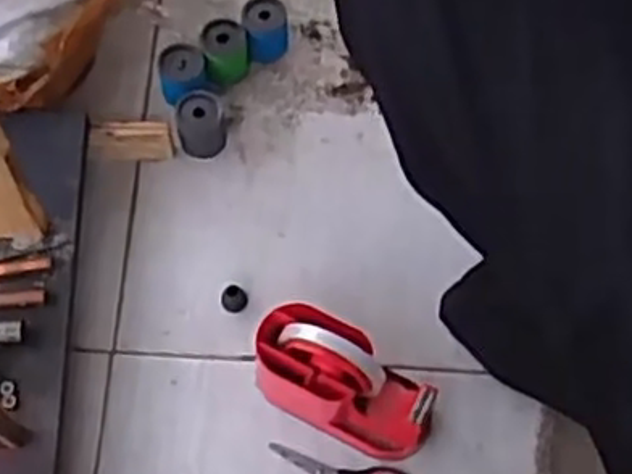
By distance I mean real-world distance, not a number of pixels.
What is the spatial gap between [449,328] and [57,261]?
1.117ft

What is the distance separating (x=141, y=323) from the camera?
0.888 meters

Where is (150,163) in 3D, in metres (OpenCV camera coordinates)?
(-0.156, -0.069, 0.960)

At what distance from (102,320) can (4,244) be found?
0.108 m

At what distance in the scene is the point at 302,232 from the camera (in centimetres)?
93.4

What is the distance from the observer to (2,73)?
0.883m

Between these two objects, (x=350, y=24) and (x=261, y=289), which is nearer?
(x=350, y=24)

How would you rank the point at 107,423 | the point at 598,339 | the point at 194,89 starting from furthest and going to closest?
the point at 194,89, the point at 107,423, the point at 598,339

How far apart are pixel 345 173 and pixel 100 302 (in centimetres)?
25.9

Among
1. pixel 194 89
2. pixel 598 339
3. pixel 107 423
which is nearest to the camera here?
pixel 598 339

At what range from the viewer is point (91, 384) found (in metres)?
0.869

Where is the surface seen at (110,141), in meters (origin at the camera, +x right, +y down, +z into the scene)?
(-0.188, -0.088, 0.929)

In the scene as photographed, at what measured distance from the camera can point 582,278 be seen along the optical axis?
23.51 inches

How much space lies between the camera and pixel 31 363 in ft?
2.661

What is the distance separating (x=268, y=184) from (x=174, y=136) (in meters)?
0.098

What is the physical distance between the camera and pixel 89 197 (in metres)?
0.934

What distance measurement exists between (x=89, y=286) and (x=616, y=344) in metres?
0.485

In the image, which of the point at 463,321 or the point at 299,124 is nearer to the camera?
the point at 463,321

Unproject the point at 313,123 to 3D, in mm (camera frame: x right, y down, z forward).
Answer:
(-2, -110, 986)

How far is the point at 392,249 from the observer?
3.072 feet

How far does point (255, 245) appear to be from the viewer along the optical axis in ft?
3.022

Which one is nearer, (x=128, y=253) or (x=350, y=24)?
(x=350, y=24)

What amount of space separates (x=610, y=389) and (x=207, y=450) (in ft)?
1.216
